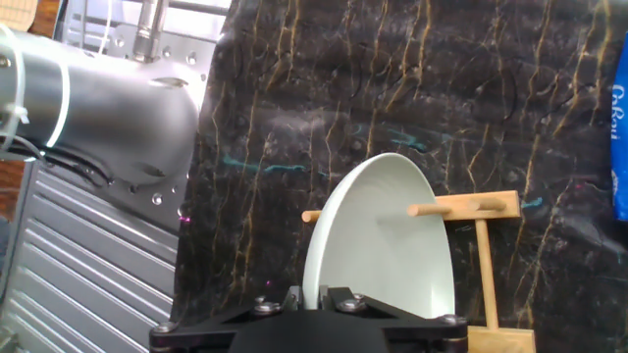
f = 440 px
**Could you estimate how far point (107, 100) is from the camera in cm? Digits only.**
44.8

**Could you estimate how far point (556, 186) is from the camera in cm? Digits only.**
37.0

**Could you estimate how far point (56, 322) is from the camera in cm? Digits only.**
66.5

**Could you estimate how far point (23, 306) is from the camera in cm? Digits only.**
70.6

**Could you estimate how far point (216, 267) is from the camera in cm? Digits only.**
52.6

